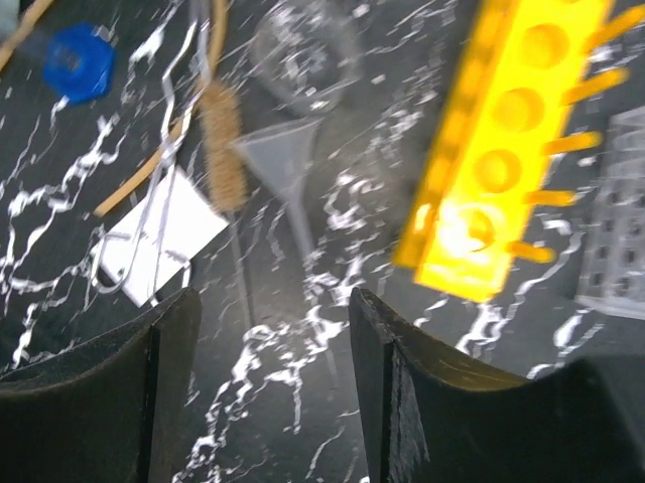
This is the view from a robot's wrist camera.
How much farther than the point at (x=108, y=450) is the point at (x=596, y=122) from the camera?
=> 23.7 cm
Give me the range from the camera to the point at (x=586, y=75).
=> 30.7 cm
Estimate, in the real 3D scene, the distance from the point at (x=236, y=102) to the point at (x=108, y=450).
=> 26.5 cm
If I'm looking through this camera, how far away is the point at (x=211, y=385)?
=> 33.8 cm
Say how far the point at (x=211, y=385) is from the point at (x=614, y=347).
=> 30.0 cm
